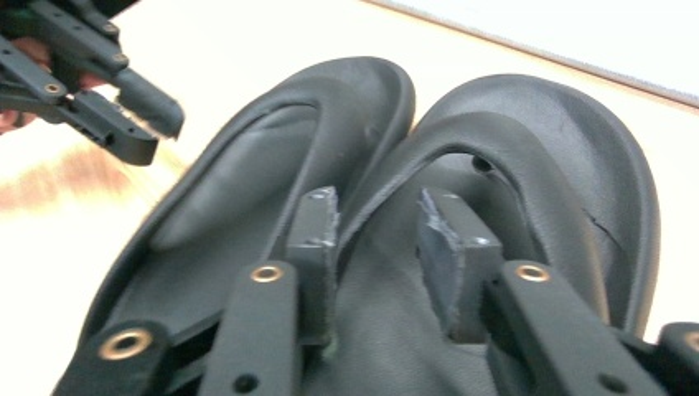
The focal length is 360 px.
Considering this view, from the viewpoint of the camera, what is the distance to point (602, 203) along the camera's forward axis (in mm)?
151

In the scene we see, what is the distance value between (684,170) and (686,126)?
0.027 m

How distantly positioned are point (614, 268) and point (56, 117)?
0.252 metres

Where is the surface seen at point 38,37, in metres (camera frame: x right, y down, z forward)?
(-0.162, -0.084, 0.187)

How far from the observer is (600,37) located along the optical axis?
0.209 meters

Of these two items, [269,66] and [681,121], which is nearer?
[681,121]

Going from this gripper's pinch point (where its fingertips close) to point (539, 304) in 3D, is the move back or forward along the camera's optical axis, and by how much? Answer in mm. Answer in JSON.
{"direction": "back", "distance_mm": 52}

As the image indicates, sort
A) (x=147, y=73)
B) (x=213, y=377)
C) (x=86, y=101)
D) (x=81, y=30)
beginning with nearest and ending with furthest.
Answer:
(x=213, y=377) < (x=86, y=101) < (x=81, y=30) < (x=147, y=73)

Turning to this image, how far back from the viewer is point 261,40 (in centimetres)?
31.5

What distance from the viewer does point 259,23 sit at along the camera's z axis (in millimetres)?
333

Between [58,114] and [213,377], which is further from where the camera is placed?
[58,114]

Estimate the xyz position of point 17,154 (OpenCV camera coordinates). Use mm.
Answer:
(-297, -39, 320)

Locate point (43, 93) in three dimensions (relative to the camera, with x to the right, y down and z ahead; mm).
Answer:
(-134, -46, 157)

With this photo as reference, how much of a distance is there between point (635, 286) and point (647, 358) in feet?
0.294

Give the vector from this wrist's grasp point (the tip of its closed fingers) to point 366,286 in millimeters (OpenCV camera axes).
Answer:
(-1, 34, 50)

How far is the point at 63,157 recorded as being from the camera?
0.299 metres

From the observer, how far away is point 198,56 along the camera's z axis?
329 mm

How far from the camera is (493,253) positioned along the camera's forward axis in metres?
0.073

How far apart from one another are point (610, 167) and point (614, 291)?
55mm

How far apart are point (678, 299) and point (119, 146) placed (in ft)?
0.820

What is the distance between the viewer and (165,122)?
19.8cm

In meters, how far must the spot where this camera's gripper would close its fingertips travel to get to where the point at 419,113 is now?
0.128

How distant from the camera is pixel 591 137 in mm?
163

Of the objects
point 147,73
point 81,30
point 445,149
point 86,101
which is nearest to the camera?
point 445,149

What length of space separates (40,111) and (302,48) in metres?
0.185

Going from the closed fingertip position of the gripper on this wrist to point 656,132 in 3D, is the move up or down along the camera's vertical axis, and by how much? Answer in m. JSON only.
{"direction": "up", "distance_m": 0.038}

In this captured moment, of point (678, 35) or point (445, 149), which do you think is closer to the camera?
point (445, 149)
